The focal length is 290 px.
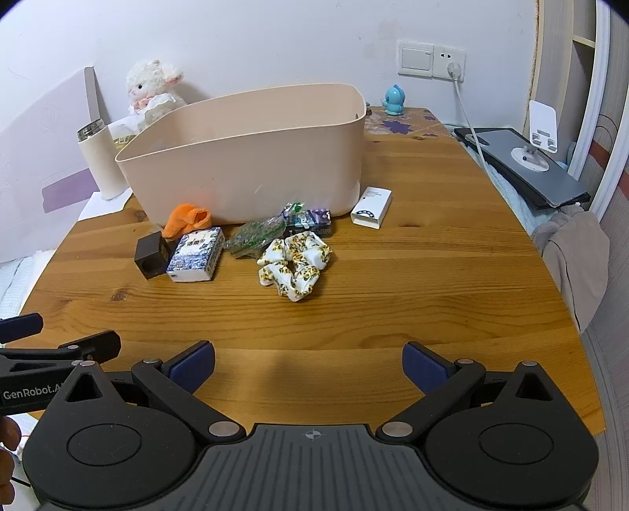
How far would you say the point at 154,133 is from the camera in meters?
0.353

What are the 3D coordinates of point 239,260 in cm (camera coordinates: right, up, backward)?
(-8.1, 1.6, -30.5)

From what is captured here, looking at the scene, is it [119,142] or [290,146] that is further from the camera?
[119,142]

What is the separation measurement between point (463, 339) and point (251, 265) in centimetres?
21.6

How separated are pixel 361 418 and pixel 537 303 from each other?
0.686 feet

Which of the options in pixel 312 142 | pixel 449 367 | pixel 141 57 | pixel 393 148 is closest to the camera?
pixel 449 367

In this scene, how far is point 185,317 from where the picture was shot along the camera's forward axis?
26.2 centimetres

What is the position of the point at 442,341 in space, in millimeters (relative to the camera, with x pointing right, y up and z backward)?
(105, -55, -223)

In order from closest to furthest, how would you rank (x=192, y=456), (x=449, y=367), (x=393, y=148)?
(x=192, y=456) < (x=449, y=367) < (x=393, y=148)

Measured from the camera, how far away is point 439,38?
18.62 inches

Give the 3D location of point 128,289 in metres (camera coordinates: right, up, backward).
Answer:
(-0.218, -0.016, -0.294)

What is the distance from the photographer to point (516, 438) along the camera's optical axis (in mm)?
46

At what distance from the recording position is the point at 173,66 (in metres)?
0.476

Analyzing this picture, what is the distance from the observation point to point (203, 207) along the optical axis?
1.039ft

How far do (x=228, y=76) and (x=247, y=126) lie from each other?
11.71 inches

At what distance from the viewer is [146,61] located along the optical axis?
453mm

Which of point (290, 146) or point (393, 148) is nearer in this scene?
point (290, 146)

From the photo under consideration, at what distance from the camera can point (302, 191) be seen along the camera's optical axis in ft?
0.986

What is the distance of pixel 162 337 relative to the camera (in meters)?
0.248

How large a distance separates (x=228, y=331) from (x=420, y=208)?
261mm

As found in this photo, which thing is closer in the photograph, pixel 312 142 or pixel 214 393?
pixel 214 393

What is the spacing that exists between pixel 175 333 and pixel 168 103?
0.541m

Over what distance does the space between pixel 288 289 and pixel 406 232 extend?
151 millimetres
